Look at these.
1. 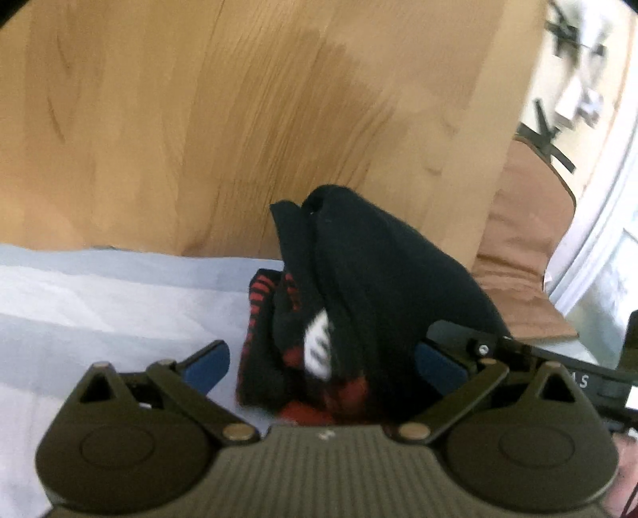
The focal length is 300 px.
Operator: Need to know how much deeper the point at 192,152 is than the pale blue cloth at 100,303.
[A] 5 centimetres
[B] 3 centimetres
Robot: [A] 5 centimetres
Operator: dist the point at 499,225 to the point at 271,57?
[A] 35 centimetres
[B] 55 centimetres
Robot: [A] 35 centimetres
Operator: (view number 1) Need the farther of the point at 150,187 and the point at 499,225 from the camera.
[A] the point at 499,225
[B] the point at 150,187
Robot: [A] the point at 499,225
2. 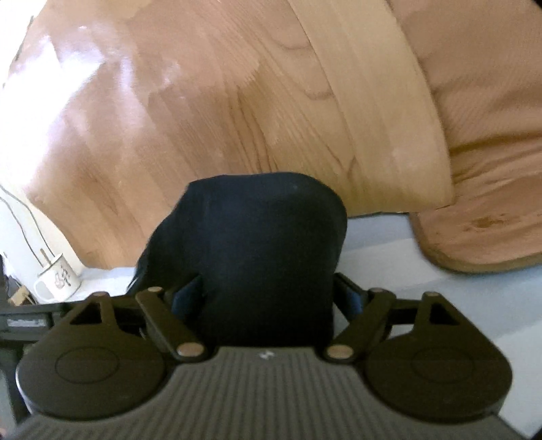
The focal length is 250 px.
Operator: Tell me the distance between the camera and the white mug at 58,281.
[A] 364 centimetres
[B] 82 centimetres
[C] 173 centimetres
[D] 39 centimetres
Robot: [D] 39 centimetres
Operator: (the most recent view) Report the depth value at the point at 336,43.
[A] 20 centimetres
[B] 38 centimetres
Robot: [A] 20 centimetres
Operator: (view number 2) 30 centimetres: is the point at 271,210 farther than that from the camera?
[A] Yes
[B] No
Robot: [B] No
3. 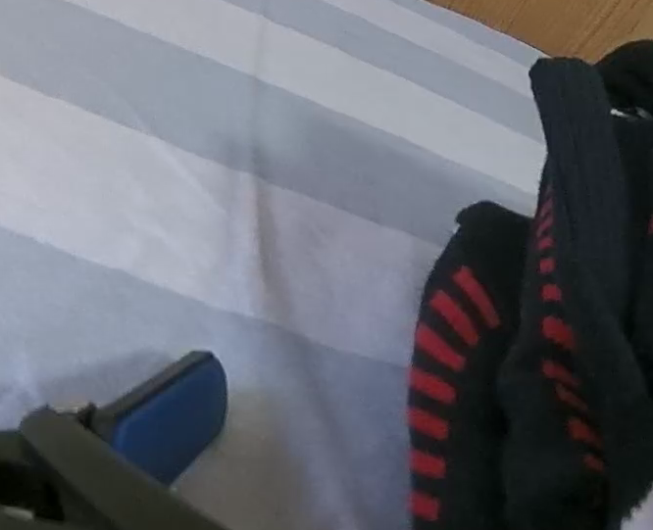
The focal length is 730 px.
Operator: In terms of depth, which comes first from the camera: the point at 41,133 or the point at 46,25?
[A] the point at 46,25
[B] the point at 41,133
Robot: [B] the point at 41,133
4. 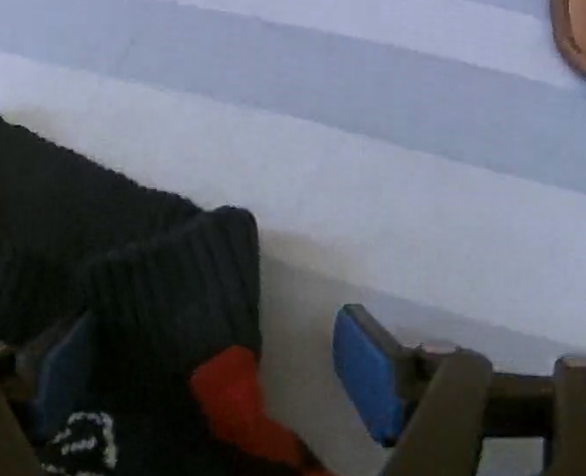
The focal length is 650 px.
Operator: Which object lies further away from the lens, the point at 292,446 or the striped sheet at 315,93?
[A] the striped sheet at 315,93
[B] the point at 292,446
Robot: [A] the striped sheet at 315,93
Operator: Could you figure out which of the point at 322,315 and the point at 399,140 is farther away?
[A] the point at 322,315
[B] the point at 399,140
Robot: [B] the point at 399,140
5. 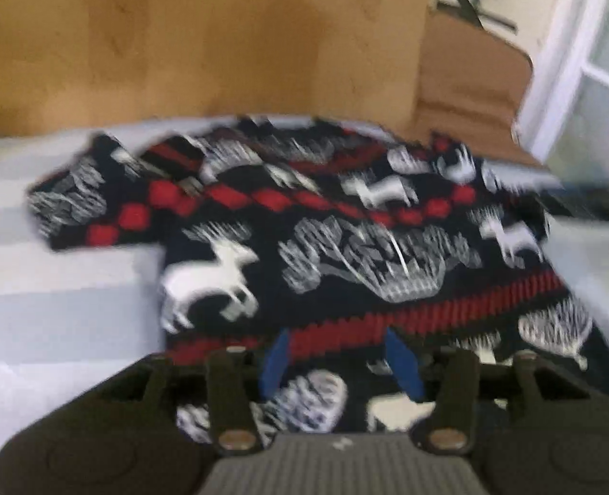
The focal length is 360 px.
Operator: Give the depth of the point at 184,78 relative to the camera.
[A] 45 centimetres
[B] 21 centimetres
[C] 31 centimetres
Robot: [A] 45 centimetres
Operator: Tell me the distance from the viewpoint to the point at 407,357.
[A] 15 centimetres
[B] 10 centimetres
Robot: [B] 10 centimetres
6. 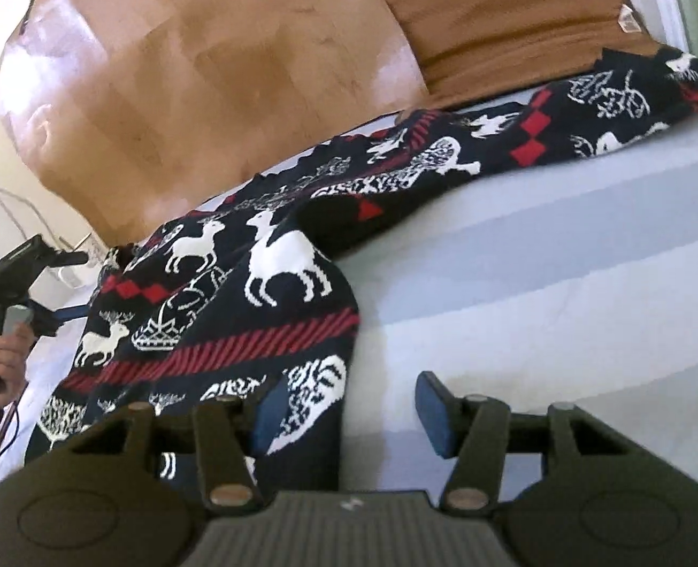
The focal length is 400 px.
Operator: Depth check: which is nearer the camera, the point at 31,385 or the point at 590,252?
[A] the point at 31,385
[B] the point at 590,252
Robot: [B] the point at 590,252
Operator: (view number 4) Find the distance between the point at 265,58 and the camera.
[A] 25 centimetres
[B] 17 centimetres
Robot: [A] 25 centimetres
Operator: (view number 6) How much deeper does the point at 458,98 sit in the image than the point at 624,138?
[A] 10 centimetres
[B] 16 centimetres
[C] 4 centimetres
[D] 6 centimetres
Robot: [B] 16 centimetres
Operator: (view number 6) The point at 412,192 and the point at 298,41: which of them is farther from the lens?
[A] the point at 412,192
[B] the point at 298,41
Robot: [B] the point at 298,41
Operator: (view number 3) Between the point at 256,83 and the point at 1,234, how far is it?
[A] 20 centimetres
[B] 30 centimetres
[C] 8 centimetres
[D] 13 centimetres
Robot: [D] 13 centimetres
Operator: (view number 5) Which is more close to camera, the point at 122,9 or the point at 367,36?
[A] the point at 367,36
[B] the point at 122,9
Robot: [B] the point at 122,9
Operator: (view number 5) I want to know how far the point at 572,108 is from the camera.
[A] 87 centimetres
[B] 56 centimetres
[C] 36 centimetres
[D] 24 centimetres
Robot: [B] 56 centimetres
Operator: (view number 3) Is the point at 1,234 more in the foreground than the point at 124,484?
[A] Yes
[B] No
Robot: [B] No
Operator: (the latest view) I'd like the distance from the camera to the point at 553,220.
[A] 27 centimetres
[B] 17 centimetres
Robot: [B] 17 centimetres
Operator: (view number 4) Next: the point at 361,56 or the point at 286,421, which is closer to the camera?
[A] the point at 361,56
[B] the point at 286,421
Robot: [B] the point at 286,421
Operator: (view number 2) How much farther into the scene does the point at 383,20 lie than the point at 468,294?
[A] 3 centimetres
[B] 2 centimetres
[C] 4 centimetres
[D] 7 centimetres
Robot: [C] 4 centimetres
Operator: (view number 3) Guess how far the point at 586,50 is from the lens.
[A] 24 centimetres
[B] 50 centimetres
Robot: [B] 50 centimetres
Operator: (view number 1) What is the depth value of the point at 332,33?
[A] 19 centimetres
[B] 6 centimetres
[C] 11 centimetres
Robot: [A] 19 centimetres
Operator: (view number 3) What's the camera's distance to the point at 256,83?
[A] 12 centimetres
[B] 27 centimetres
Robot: [B] 27 centimetres
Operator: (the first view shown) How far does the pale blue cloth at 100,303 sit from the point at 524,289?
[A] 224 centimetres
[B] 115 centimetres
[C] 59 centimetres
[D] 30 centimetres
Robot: [C] 59 centimetres
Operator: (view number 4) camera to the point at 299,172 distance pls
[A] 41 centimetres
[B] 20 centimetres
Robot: [B] 20 centimetres
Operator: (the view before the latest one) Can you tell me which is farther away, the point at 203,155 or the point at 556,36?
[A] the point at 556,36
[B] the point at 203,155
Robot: [A] the point at 556,36
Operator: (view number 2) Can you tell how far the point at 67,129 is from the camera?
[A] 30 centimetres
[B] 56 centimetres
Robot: [A] 30 centimetres
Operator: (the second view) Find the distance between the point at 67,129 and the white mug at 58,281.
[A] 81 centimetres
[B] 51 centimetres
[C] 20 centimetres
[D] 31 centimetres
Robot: [D] 31 centimetres
